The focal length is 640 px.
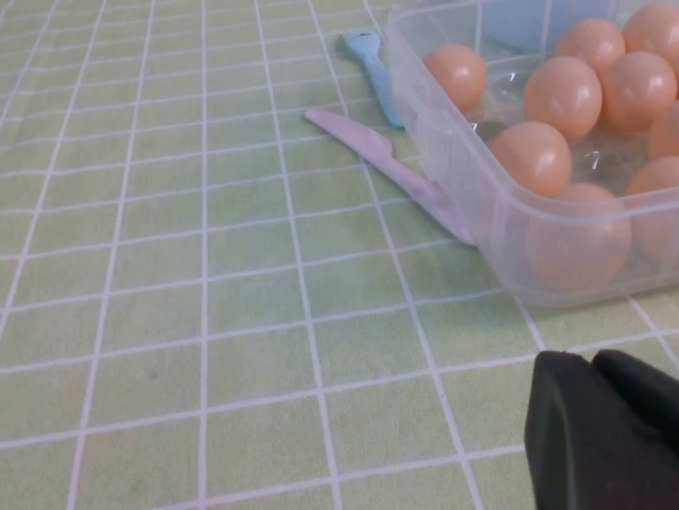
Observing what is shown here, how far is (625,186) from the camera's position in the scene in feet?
1.121

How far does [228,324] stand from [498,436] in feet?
0.426

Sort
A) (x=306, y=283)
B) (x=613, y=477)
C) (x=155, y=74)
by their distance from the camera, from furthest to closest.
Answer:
1. (x=155, y=74)
2. (x=306, y=283)
3. (x=613, y=477)

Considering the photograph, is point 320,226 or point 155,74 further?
point 155,74

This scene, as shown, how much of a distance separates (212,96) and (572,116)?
253 mm

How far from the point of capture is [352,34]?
50.7 centimetres

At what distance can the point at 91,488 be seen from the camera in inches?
9.59

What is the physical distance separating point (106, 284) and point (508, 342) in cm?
19.9

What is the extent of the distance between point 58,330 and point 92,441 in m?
0.071

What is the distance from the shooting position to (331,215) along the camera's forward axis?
13.98 inches

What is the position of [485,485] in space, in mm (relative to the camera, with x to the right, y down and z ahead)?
(51, 79, 230)

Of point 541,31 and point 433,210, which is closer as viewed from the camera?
point 433,210

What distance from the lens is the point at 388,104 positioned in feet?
1.412

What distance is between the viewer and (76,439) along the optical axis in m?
0.260

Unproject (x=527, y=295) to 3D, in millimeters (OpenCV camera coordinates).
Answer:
(80, 15, 279)

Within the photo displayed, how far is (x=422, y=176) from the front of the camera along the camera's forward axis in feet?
1.187

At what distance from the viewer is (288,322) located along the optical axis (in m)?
0.298

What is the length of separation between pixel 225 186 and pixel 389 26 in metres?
0.136

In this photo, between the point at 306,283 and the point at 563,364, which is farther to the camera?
the point at 306,283

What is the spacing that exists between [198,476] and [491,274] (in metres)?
0.159

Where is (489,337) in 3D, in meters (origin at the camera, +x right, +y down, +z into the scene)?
(0.064, 0.033, 0.280)

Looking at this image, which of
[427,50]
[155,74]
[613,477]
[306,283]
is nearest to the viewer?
[613,477]

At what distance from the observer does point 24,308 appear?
320 millimetres
